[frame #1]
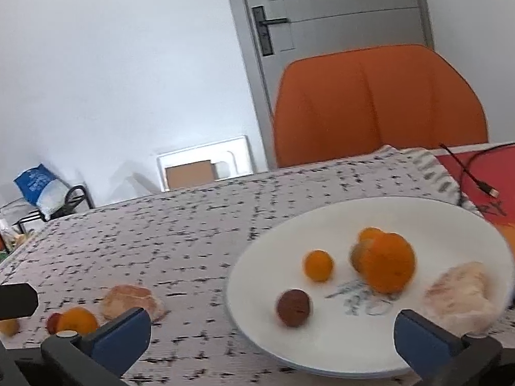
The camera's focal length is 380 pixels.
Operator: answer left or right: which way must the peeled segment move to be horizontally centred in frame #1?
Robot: left
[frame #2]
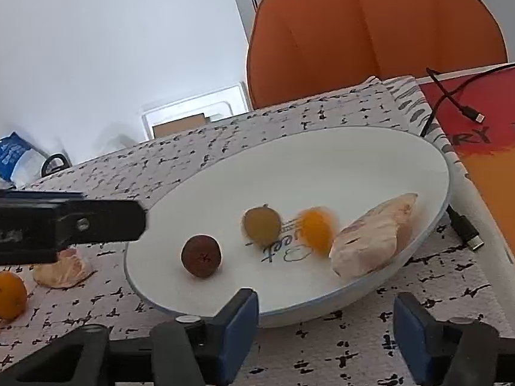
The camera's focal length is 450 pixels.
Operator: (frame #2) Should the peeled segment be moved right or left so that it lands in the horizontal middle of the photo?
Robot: right
